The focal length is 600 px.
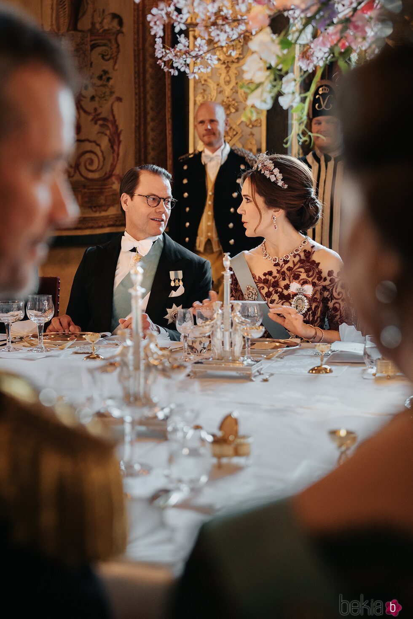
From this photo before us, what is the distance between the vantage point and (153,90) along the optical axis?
5.60 m

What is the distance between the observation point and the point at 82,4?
583 centimetres

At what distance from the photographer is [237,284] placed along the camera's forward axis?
3098 millimetres

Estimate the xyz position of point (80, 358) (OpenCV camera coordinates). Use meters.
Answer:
(-0.45, 0.18, 2.16)

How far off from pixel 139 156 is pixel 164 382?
4.88m

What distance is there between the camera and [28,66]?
717 millimetres

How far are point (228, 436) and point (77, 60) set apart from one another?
5465mm

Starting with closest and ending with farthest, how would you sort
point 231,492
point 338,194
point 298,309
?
point 231,492 → point 298,309 → point 338,194

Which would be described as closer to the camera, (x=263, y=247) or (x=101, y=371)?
(x=101, y=371)

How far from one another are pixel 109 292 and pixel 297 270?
0.99m

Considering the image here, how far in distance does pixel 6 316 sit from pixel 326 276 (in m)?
1.52

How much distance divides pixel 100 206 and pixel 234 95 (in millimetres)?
1663

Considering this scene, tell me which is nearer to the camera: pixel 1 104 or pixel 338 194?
pixel 1 104

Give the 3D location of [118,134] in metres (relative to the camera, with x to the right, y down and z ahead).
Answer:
(-0.86, -1.70, 5.84)

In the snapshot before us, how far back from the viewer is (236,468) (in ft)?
3.23

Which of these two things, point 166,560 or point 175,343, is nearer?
point 166,560

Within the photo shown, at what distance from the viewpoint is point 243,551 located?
2.09 ft

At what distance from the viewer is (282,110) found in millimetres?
5207

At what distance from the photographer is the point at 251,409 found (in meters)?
1.40

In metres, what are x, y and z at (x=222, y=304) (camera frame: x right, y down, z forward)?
(0.05, -0.02, 2.07)

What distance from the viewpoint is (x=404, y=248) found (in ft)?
2.00

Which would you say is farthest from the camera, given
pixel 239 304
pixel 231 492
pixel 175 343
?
pixel 175 343

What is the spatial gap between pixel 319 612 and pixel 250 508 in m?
0.13
